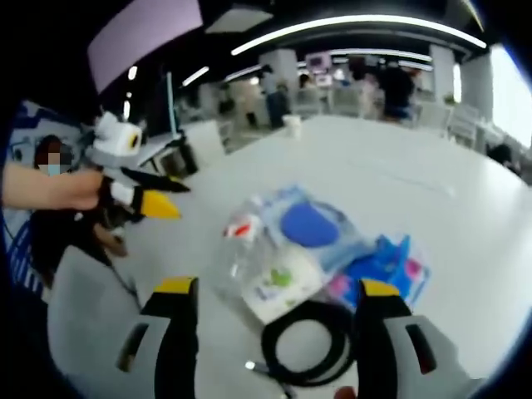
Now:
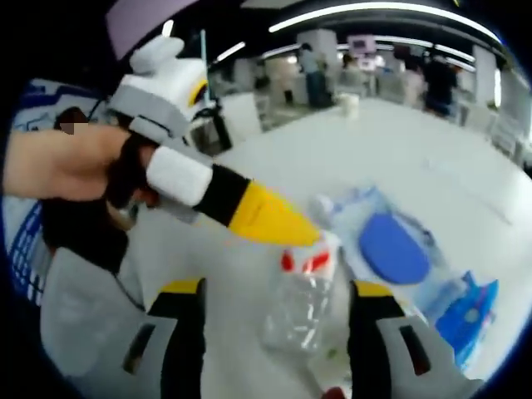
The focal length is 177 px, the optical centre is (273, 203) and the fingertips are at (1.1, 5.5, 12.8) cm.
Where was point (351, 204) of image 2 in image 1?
[277, 201]
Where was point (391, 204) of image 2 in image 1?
[309, 197]
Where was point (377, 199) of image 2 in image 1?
[298, 195]
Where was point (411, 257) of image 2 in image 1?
[321, 228]
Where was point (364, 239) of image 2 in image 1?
[284, 221]
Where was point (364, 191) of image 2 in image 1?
[288, 191]
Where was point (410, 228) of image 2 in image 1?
[324, 210]
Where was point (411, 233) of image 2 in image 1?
[325, 214]
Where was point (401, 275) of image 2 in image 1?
[311, 240]
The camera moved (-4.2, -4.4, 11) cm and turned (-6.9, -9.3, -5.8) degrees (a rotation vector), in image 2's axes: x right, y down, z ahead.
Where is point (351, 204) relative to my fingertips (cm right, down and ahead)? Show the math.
Match in image 1: (277, 201)
Lens distortion: too large to triangulate
Depth by eye: about 23.5 cm
Right of the camera: about 11.1 cm
Down from the camera: about 0.2 cm
Offset = (right, down, depth) - fingertips = (11.1, 0.2, 23.5) - (1.1, 5.5, 12.8) = (10.0, -5.3, 10.7) cm
Between the fingers? no
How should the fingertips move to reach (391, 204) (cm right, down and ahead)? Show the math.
Match in image 1: (309, 197)
Lens distortion: too large to triangulate
Depth by eye: about 21.7 cm
Right of the camera: about 17.3 cm
Down from the camera: about 0.2 cm
Offset = (right, down, depth) - fingertips = (17.3, 0.2, 21.7) - (1.1, 5.5, 12.8) = (16.2, -5.3, 8.9) cm
Between the fingers? no
